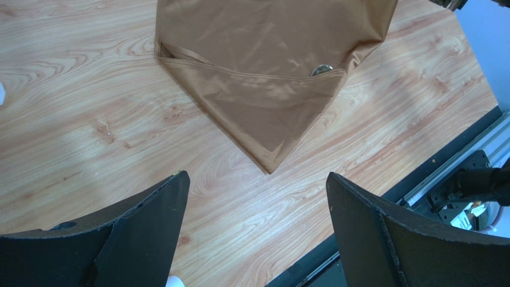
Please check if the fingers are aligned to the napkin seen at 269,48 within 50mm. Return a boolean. False
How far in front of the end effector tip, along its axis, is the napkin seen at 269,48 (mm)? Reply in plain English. Ignoring sideways offset, the napkin seen at 269,48 is ahead of the fingertips along the approach axis by 312mm.
